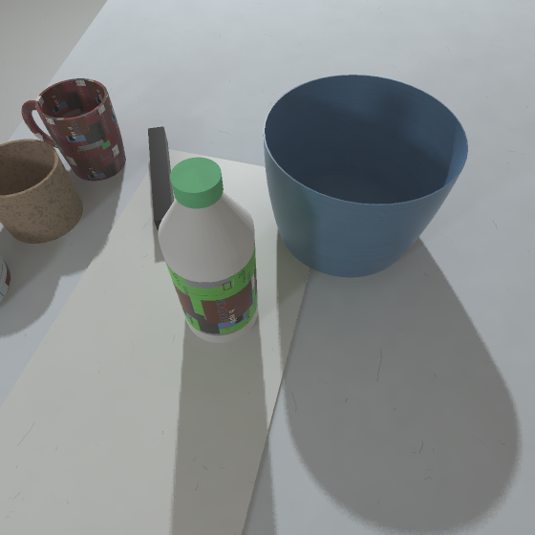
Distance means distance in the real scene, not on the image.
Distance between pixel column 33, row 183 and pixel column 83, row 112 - 99 millimeters
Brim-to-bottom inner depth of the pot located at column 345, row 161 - 111 millimeters
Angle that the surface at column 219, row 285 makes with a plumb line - 0 deg
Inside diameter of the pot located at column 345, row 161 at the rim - 163 millimeters
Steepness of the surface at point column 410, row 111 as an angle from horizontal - 87 deg
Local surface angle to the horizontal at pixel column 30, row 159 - 89 deg
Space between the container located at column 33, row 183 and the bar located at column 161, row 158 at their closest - 79 millimeters
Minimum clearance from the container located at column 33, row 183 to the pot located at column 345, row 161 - 198 millimeters
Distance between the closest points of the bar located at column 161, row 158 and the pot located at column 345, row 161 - 98 millimeters
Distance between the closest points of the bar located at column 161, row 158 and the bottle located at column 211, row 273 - 71 millimeters
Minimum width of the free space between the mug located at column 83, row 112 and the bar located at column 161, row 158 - 29 millimeters
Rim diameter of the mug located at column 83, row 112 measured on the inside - 65 millimeters
